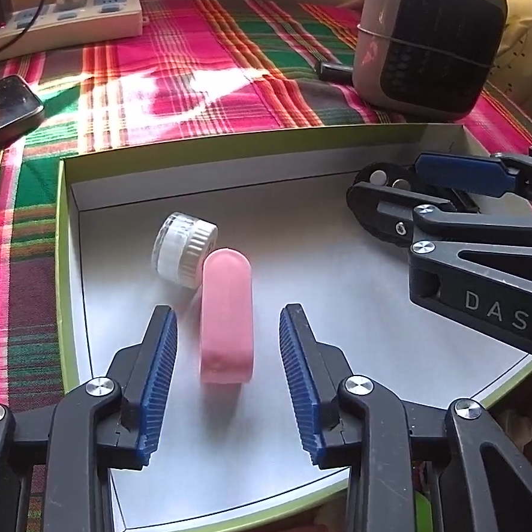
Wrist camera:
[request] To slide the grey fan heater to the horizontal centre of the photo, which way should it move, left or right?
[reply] left
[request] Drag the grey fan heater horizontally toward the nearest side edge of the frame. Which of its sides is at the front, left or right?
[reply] right
